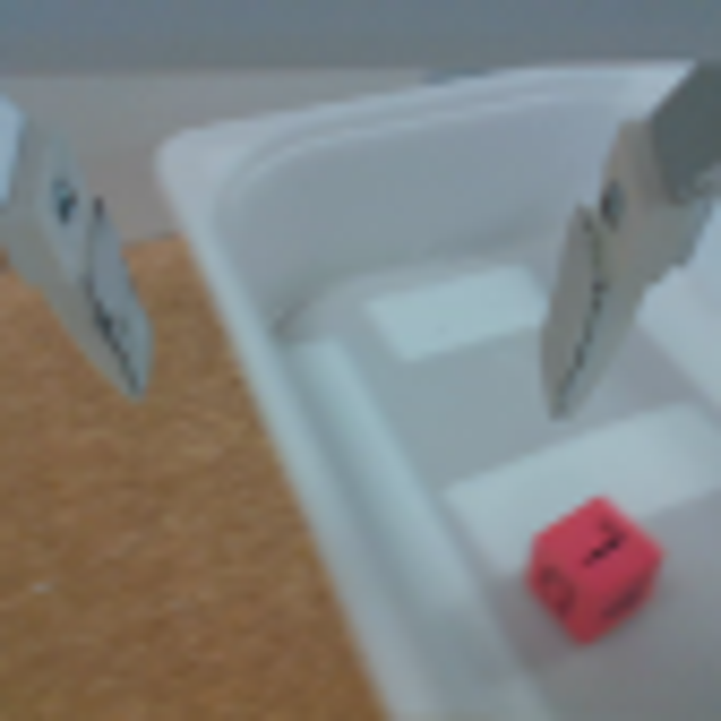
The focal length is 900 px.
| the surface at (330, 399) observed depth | 45.3 cm. |
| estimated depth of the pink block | 35.4 cm. |
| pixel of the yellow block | Not in this picture. |
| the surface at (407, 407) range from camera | 45.1 cm. |
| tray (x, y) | (304, 304) |
